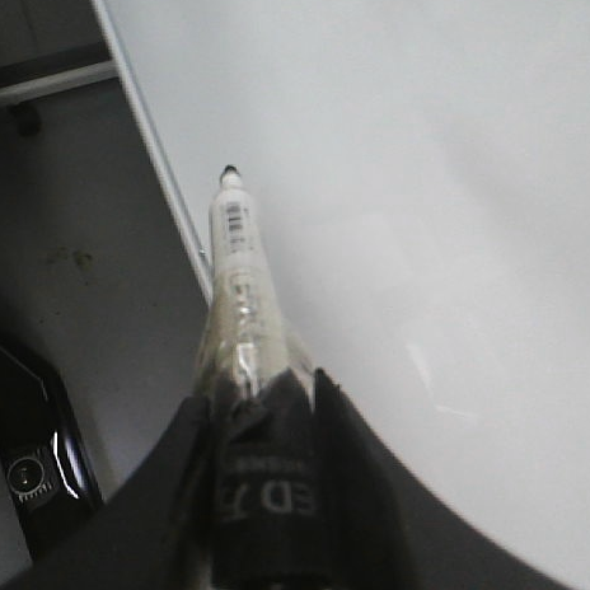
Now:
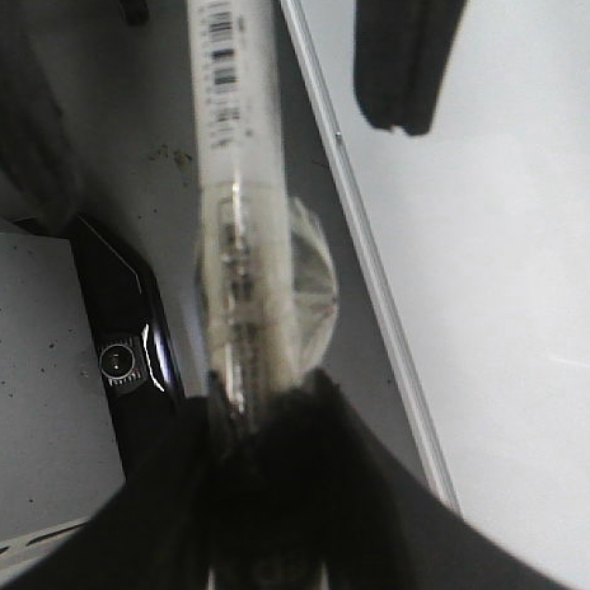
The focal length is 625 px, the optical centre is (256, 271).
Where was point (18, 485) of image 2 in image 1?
out of view
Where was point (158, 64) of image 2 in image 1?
[52, 171]
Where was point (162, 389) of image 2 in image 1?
[76, 496]
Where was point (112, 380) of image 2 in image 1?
[22, 496]
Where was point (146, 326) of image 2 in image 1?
[55, 433]
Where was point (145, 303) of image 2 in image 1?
[52, 409]
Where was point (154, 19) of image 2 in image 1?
[45, 129]
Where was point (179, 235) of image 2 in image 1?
[85, 335]
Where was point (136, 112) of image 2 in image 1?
[33, 218]
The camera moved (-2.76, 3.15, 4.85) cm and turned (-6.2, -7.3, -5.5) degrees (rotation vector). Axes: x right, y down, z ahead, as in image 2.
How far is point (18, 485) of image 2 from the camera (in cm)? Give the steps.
Same point in image 1: out of view, so can't triangulate
Depth by eye ≈ 61.2 cm
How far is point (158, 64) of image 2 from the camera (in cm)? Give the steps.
Same point in image 1: (52, 171)
Lens distortion: small
With the camera's turn undone = (52, 171) rotated by (6.2, 7.3, 5.5) degrees = (147, 89)
Shift in y = 89 − 64 = 25 px
Pixels from centre = 89 − 271 = -182 px
Depth = (focal length × move down − pixels from centre × move ahead) ÷ shift = (625 × 3.15 − (-182) × 4.85) ÷ 25 = (1968.75 − (-882.7)) ÷ 25 = 2851.45 ÷ 25 = 114.1 cm
